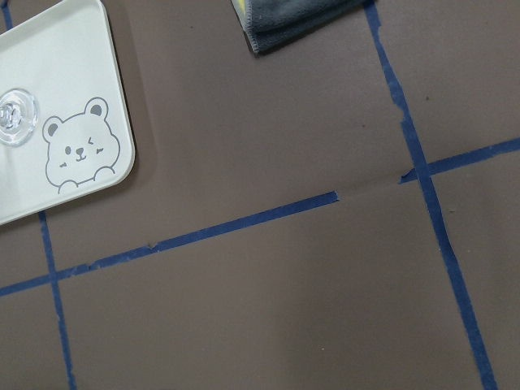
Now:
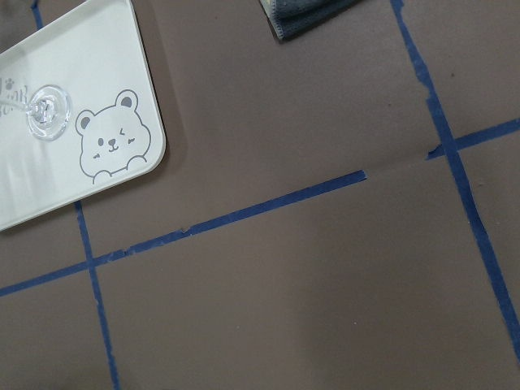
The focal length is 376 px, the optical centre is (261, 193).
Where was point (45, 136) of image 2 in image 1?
[10, 141]
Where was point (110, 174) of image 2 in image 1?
[77, 184]
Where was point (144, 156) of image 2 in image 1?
[112, 167]
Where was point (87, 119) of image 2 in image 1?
[55, 126]
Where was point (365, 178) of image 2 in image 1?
[337, 199]
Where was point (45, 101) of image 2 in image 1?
[11, 106]
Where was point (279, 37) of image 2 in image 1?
[255, 51]
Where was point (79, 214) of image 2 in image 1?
[42, 225]
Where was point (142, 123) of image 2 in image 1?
[112, 133]
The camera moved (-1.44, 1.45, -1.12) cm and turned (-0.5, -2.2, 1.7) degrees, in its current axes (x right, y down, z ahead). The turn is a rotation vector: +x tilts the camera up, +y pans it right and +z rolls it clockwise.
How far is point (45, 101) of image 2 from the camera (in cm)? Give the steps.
Same point in image 1: (11, 106)
Lens distortion: small
With the camera's turn undone = (11, 106) rotated by (0.5, 2.2, -1.7) degrees = (28, 112)
Parallax in x = 28 - 45 = -17 px
Pixels from centre = 28 - 261 = -233 px
Depth = (focal length · move right - pixels from centre · move ahead) / parallax = (376 · (-1.44) - (-233) · (-1.12)) / (-17) = (-541.44 - 260.96) / (-17) = -802.4 / (-17) = 47.2 cm
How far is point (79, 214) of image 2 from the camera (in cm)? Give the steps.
Same point in image 1: (42, 225)
Lens distortion: small
With the camera's turn undone = (42, 225) rotated by (0.5, 2.2, -1.7) degrees = (62, 227)
Parallax in x = 62 - 79 = -17 px
Pixels from centre = 62 - 261 = -199 px
Depth = (focal length · move right - pixels from centre · move ahead) / parallax = (376 · (-1.44) - (-199) · (-1.12)) / (-17) = (-541.44 - 222.88) / (-17) = -764.32 / (-17) = 45.0 cm
